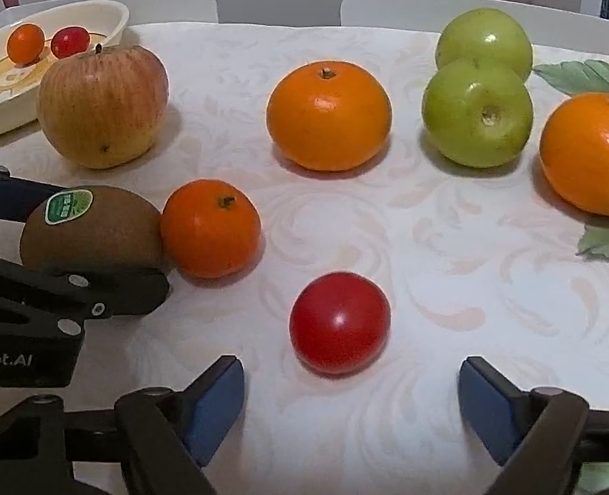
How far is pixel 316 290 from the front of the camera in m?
0.16

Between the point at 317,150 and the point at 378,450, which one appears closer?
the point at 378,450

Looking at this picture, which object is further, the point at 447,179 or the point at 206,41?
the point at 206,41

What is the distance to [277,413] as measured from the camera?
0.16 m

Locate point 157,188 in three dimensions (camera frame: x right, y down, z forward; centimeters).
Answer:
(-7.4, -2.9, 25.0)

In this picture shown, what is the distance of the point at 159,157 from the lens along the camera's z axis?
0.881 ft

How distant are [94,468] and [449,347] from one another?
12.4 centimetres

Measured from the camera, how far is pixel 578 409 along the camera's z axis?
0.08 meters

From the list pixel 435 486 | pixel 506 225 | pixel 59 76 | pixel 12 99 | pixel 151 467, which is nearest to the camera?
pixel 151 467

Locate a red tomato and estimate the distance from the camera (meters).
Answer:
[340, 322], 0.155 meters

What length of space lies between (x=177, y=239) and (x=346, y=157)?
86mm

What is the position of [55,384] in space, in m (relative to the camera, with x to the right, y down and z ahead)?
(-0.071, 0.039, 0.131)

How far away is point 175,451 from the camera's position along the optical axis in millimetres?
74

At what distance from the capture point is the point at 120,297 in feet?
0.57

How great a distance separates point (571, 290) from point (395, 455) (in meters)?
0.09

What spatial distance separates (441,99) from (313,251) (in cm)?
8.9

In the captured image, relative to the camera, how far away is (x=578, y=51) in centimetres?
29.8

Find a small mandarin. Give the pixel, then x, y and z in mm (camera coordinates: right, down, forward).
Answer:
(212, 229), at (-33, -7, 185)

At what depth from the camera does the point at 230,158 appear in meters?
0.26

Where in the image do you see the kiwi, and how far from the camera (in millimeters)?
(93, 235), 182 millimeters
